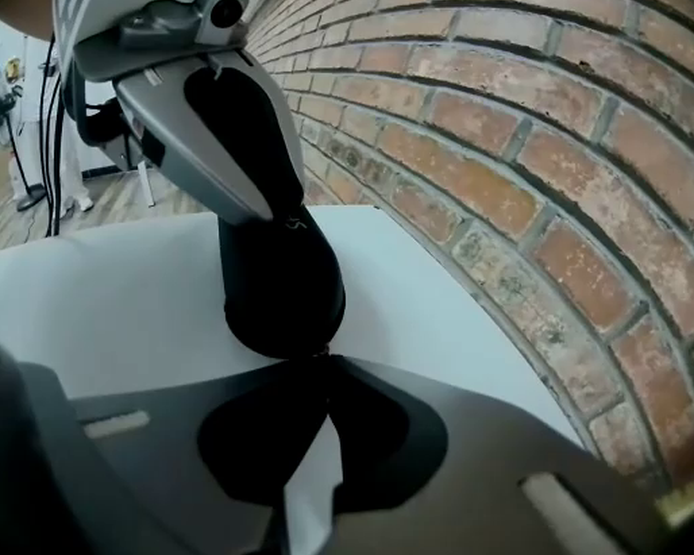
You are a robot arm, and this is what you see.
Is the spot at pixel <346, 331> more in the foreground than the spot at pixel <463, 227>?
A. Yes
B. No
A.

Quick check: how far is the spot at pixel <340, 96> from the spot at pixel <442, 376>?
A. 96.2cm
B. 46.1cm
B.

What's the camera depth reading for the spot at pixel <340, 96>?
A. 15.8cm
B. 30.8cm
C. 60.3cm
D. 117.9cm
B.

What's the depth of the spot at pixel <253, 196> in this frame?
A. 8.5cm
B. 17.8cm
A.

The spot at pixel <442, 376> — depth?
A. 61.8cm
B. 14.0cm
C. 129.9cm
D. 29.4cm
B.

